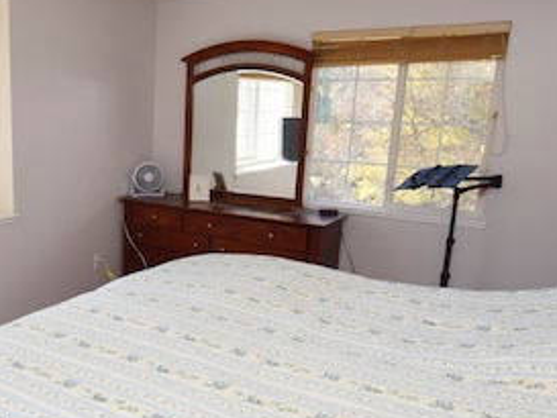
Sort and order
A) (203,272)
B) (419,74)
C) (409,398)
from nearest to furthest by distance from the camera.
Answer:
(409,398), (203,272), (419,74)

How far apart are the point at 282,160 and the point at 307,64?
0.65 m

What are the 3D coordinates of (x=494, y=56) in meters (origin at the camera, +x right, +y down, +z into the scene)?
(1.14, -0.84, 3.64)

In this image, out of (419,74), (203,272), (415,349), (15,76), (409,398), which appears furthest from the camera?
(419,74)

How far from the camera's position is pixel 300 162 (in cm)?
410

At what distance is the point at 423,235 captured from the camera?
3888mm

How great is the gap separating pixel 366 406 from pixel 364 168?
2639 mm

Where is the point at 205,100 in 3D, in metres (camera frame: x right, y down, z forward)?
(-0.57, -0.80, 4.30)

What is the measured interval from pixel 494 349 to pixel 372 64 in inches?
92.9

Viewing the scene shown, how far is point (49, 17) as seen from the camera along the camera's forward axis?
11.2ft

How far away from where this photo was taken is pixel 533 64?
11.9 feet

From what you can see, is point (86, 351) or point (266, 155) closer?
point (86, 351)

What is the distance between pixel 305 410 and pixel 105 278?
9.80ft

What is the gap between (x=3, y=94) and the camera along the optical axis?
3216mm

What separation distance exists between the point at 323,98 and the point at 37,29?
1905 millimetres

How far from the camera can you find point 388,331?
2.05 meters

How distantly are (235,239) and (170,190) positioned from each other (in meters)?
0.96

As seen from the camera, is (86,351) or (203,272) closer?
(86,351)

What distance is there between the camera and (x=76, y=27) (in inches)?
143

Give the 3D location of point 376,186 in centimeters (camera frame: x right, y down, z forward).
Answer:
(59, -14, 401)

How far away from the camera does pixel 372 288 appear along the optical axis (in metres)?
2.48

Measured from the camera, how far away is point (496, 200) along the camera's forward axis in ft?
12.3

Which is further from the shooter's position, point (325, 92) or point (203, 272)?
point (325, 92)
